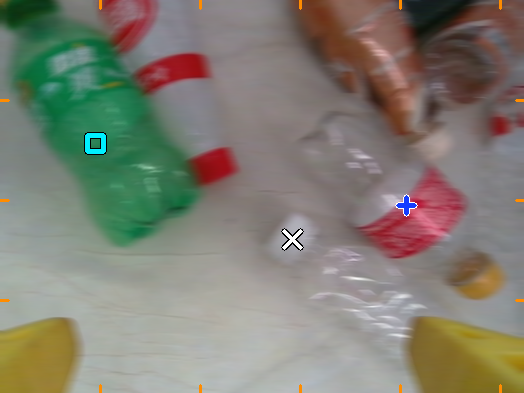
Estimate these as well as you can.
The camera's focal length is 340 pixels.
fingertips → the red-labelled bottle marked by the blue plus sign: 14.8 cm
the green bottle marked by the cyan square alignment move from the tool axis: Left by 7.0 cm / up by 2.6 cm
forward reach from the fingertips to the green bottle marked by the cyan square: 9.5 cm
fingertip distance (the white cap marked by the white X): 11.9 cm
